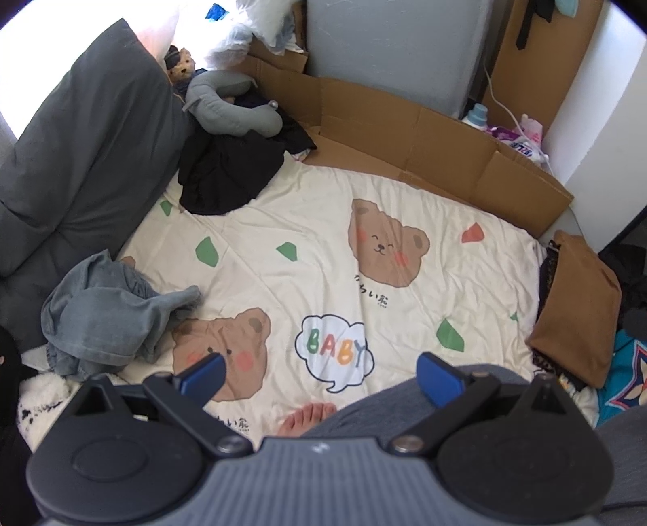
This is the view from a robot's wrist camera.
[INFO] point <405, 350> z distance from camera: 552 mm
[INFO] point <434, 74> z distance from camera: 549 mm
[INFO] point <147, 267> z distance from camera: 628 mm
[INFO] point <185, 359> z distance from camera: 540 mm
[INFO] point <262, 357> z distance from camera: 548 mm
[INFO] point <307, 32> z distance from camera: 587 mm
